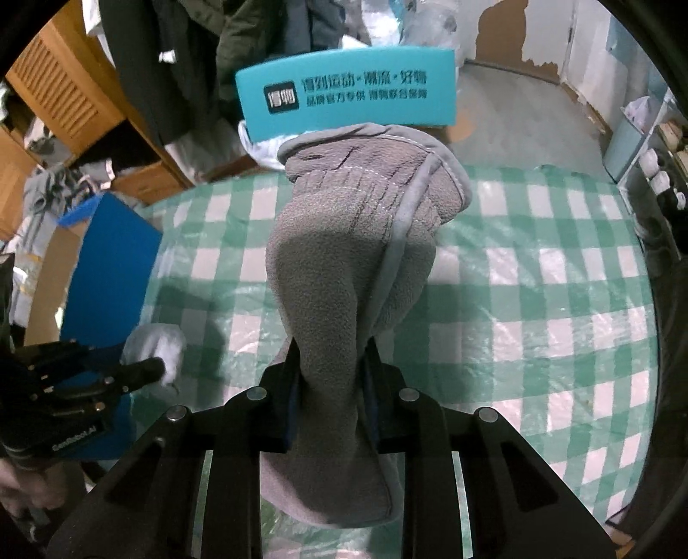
Looking at this photo, what's the depth of the surface at x=529, y=416? (Unit: millimetres) Roughly is fine. Tell me briefly.
Maybe 159 mm.

Need depth of the surface at x=331, y=487 from the camera. (Unit: millimetres) Roughly is fine. Tell me briefly.
91 mm.

How far from the surface at x=413, y=368 is the surface at x=367, y=288? (Unit: millimetres) Roughly is fine. Tell me briefly.
Around 136 mm, point to point.

